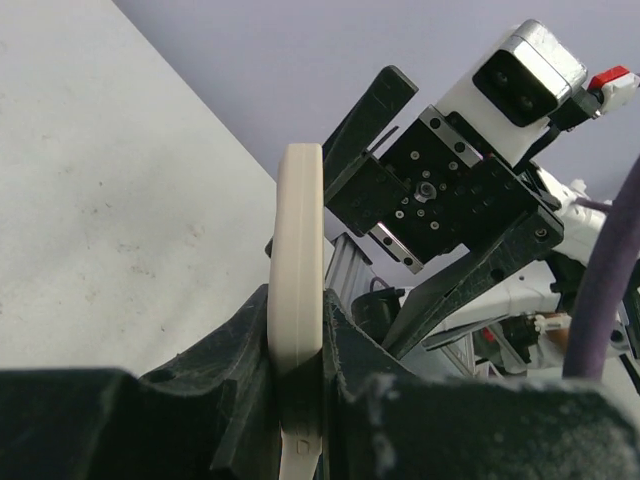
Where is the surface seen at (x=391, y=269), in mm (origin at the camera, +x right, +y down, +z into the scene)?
(150, 62, 912)

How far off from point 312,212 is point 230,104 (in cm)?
74.3

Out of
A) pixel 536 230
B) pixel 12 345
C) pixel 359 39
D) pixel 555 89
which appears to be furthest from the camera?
pixel 359 39

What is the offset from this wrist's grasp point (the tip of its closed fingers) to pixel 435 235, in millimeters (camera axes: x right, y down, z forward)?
(83, -22, 136)

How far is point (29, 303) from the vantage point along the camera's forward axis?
37.3cm

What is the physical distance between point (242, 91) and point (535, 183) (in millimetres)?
564

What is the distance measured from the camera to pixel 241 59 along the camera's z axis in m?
0.751

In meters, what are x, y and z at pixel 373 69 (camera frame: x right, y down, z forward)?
(0.089, -0.282, 0.719)

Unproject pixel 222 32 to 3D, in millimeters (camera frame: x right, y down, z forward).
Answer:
(-166, -353, 735)

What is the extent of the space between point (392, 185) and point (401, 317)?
82mm

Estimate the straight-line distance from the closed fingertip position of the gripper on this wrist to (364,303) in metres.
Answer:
0.448

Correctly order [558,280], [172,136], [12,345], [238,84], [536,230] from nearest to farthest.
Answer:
[536,230] < [12,345] < [558,280] < [172,136] < [238,84]

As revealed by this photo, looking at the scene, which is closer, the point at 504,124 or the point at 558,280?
the point at 504,124

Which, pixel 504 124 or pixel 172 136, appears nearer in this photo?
pixel 504 124

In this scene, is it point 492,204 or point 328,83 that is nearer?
point 492,204

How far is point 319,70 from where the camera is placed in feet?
2.416

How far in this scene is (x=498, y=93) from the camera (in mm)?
232

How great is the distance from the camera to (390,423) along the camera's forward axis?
3.2 cm

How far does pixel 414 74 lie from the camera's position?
71.1cm

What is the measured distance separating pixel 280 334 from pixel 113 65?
66.0 centimetres

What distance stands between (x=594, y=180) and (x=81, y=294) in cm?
81.6

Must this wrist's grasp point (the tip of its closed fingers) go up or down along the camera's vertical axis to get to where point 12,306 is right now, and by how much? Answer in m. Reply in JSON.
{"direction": "down", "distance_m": 0.038}

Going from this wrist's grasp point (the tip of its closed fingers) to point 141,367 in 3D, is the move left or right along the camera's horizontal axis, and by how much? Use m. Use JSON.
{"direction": "left", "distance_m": 0.170}

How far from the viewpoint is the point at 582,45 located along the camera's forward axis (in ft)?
2.192

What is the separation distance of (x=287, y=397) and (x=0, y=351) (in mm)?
352

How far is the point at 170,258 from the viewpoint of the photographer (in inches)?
20.55

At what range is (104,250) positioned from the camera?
1.500ft
